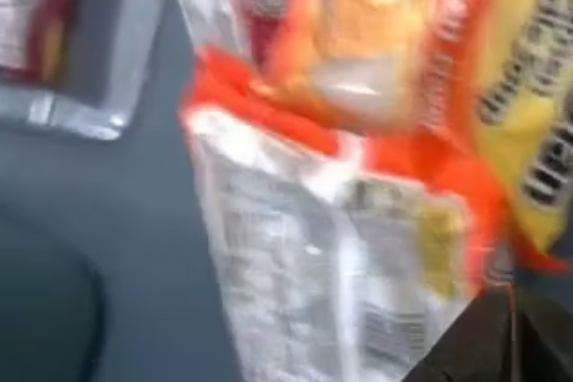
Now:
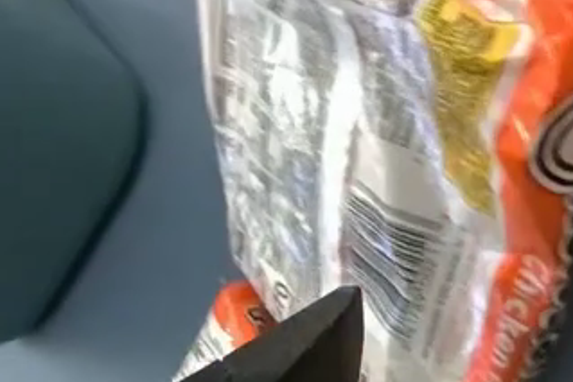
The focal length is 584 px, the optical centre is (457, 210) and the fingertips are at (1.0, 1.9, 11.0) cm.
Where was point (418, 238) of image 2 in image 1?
[418, 327]
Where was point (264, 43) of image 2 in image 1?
[270, 229]
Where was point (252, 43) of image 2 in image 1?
[258, 230]
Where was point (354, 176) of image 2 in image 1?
[365, 301]
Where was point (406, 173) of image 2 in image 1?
[404, 292]
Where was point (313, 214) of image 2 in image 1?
[332, 331]
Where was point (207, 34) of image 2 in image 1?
[214, 230]
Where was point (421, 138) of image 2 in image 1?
[411, 273]
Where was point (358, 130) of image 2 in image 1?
[363, 274]
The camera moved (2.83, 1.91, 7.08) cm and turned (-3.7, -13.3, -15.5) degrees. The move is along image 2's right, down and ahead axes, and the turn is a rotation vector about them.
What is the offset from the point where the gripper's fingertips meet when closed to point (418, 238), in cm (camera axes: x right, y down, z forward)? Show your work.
Match in image 1: (418, 327)
Lens distortion: small
With the camera's turn undone = (418, 327) rotated by (3.7, 13.3, 15.5) degrees = (528, 293)
Disparity in x = 528 - 418 = 110 px
Pixels from centre = 528 - 457 = 71 px
Depth = (focal length × move right - pixels from centre × move ahead) / disparity = (584 × 2.83 - 71 × 7.08) / 110 = (1652.72 - 502.68) / 110 = 1150.04 / 110 = 10.5 cm
Right of the camera = (x - centre x) × depth / focal length = (418 - 457) × 10.5 / 584 = -0.7 cm
Down from the camera = (y - centre y) × depth / focal length = (238 - 210) × 10.5 / 584 = 0.5 cm
From the fingertips = (right, down, depth) - fingertips = (-0.7, 0.5, 10.5) - (1.0, 1.9, 11.0) = (-1.7, -1.4, -0.5) cm
Between the fingers? maybe
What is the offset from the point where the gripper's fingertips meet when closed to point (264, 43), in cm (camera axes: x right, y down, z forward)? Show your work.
Match in image 1: (270, 229)
Lens distortion: small
With the camera's turn undone = (270, 229) rotated by (3.7, 13.3, 15.5) degrees = (416, 161)
Disparity in x = 416 - 264 = 152 px
Pixels from centre = 416 - 457 = -41 px
Depth = (focal length × move right - pixels from centre × move ahead) / disparity = (584 × 2.83 - (-41) × 7.08) / 152 = (1652.72 - (-290.28)) / 152 = 1943 / 152 = 12.8 cm
Right of the camera = (x - centre x) × depth / focal length = (264 - 457) × 12.8 / 584 = -4.2 cm
Down from the camera = (y - centre y) × depth / focal length = (43 - 210) × 12.8 / 584 = -3.7 cm
From the fingertips = (right, down, depth) - fingertips = (-4.2, -3.7, 12.8) - (1.0, 1.9, 11.0) = (-5.2, -5.6, 1.8) cm
Between the fingers? no
